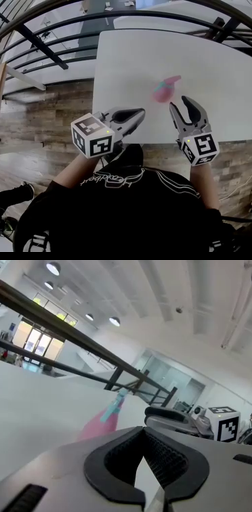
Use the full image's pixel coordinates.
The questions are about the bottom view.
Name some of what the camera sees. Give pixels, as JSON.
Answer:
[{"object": "bottle", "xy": [98, 422]}]

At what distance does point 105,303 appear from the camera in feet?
15.388

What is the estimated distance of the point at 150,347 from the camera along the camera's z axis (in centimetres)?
420.1

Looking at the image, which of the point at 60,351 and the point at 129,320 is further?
the point at 60,351

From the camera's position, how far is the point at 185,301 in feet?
7.498

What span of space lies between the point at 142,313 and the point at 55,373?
20.803 feet

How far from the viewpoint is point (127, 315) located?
5.150m

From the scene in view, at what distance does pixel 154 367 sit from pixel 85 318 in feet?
18.040

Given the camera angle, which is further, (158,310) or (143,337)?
(143,337)

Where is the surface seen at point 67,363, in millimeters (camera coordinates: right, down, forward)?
(-3833, -1423, 6310)

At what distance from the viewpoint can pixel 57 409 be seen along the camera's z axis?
34.5 centimetres

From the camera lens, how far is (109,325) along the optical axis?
5.788 meters

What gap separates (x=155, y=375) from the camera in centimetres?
591.3

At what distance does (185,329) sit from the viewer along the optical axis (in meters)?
3.444

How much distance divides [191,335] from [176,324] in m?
0.854

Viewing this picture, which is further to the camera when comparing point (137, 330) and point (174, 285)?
point (137, 330)

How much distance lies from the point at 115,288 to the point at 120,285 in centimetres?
47.9

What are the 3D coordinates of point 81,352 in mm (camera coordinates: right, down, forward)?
(-2855, -2034, 6157)
